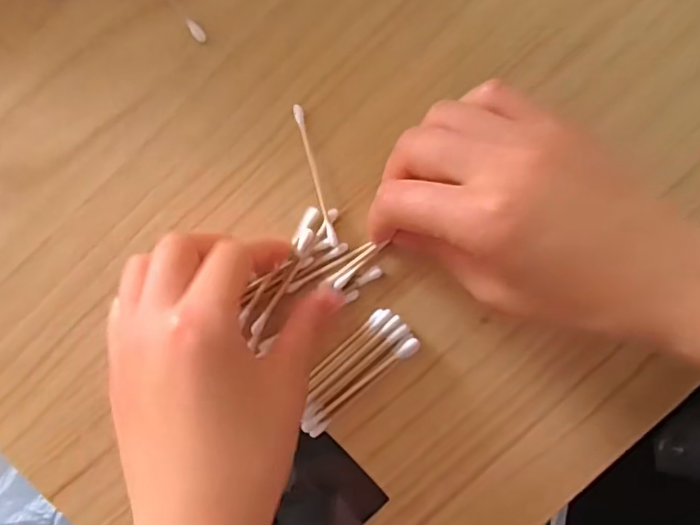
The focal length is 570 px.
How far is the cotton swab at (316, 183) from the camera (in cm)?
27.7
